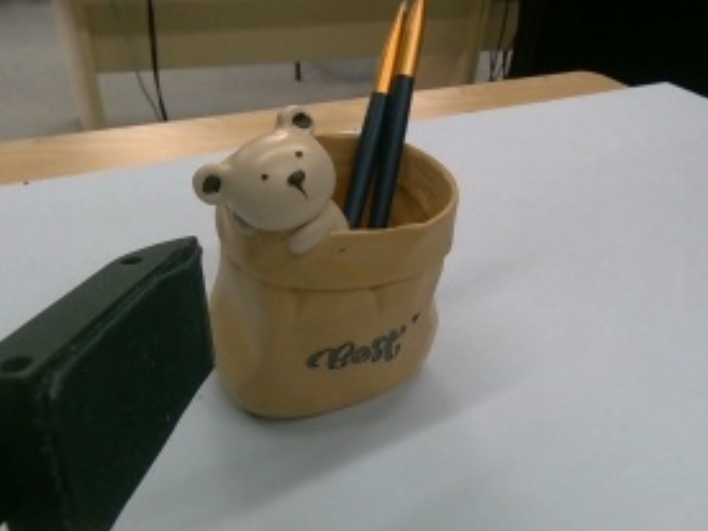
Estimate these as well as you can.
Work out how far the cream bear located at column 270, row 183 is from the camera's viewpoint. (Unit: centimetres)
13.8
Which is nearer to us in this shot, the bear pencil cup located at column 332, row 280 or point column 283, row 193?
point column 283, row 193
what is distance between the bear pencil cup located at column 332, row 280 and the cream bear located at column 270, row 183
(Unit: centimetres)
3.7
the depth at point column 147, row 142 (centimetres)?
40.8
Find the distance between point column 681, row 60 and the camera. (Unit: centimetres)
104.0
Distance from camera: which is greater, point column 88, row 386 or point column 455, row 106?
point column 455, row 106
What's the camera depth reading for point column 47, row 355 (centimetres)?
6.3
